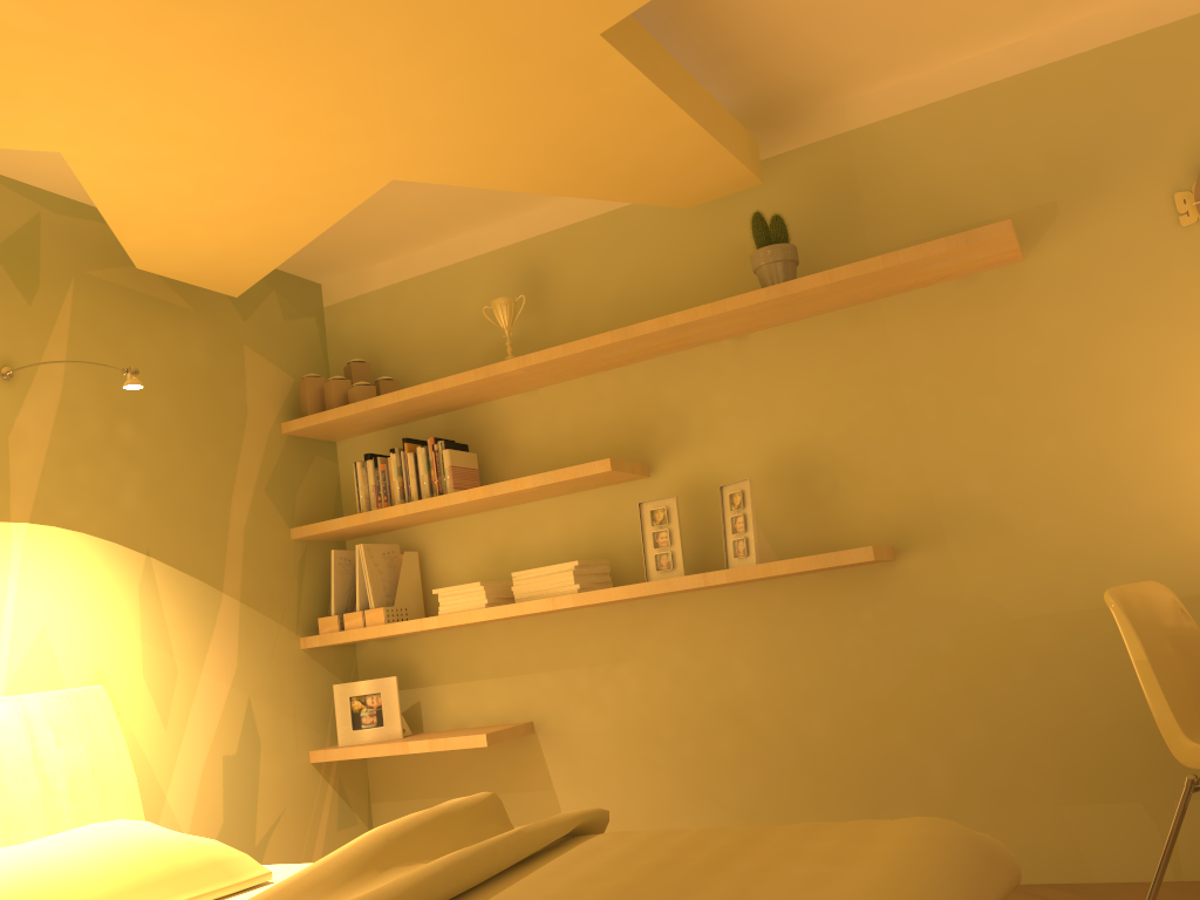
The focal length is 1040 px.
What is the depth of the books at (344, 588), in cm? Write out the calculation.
Opposite edges: (340, 549), (339, 618)
Physical size ≈ 25.5 cm
Size in the image = √((340 − 339)² + (618 − 549)²) = 69 px
Distance = focal length × physical size / size in the image = 1040 × 25.5 / 69 = 384.3 cm
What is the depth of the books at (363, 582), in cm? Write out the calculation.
Opposite edges: (363, 543), (363, 610)
Physical size ≈ 24.3 cm
Size in the image = 610 − 543 = 67 px
Distance = focal length × physical size / size in the image = 1040 × 24.3 / 67 = 377.2 cm
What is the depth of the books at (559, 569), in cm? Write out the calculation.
Opposite edges: (511, 574), (609, 565)
Physical size ≈ 32.9 cm
Size in the image = √((609 − 511)² + (574 − 565)²) = 98 px
Distance = focal length × physical size / size in the image = 1040 × 32.9 / 98 = 349.1 cm
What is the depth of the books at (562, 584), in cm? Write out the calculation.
Opposite edges: (513, 592), (610, 576)
Physical size ≈ 32.7 cm
Size in the image = √((610 − 513)² + (592 − 576)²) = 98 px
Distance = focal length × physical size / size in the image = 1040 × 32.7 / 98 = 347.0 cm
